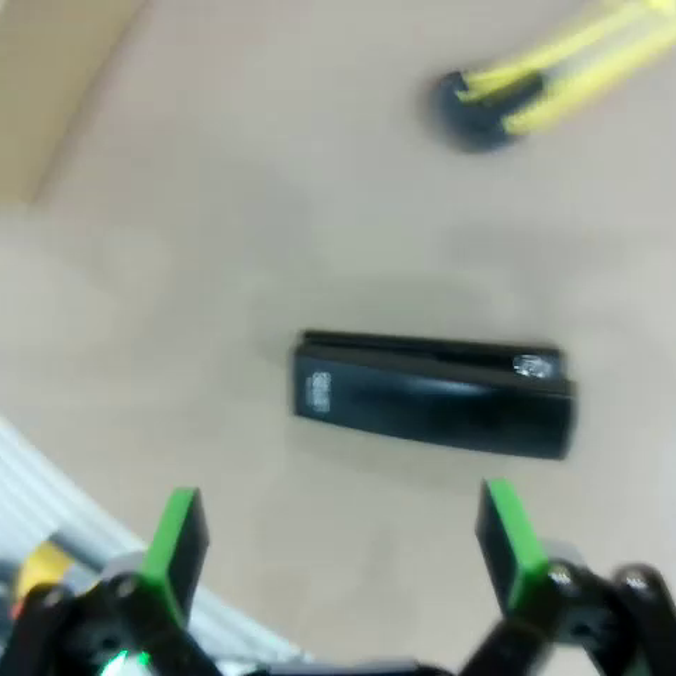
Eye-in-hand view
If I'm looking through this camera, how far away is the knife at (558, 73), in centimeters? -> 18.2 cm
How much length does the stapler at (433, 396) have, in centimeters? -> 11.2 cm
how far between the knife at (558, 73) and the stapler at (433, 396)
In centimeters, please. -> 14.8 cm
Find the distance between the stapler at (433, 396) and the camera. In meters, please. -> 0.188 m
